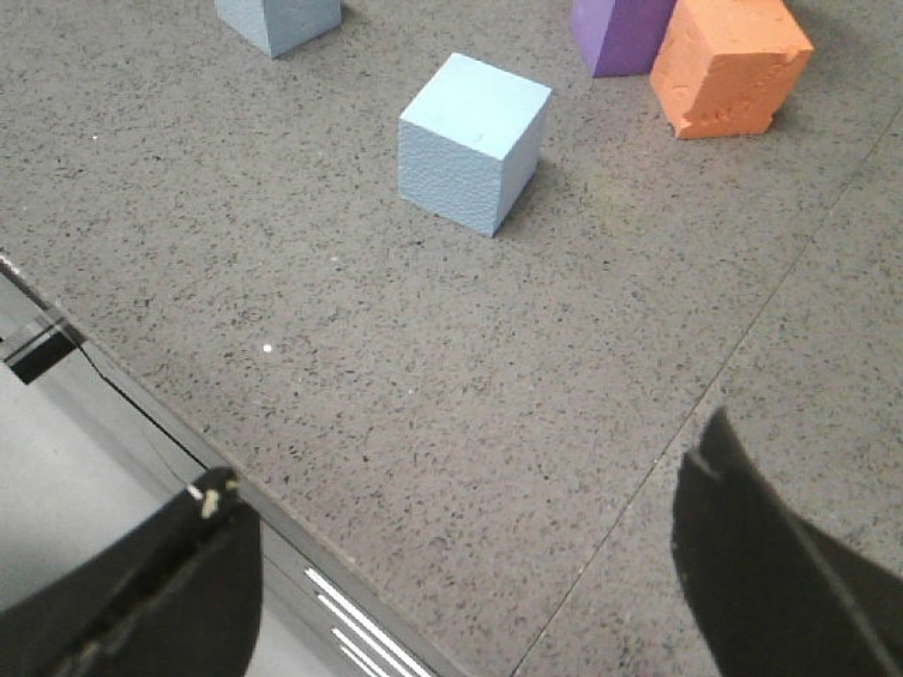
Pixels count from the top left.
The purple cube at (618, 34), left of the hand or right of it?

right

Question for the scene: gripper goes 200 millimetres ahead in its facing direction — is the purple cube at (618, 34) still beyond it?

yes

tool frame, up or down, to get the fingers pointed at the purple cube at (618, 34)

up

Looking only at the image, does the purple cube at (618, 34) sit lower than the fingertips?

no

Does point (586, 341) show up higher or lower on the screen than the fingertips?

higher

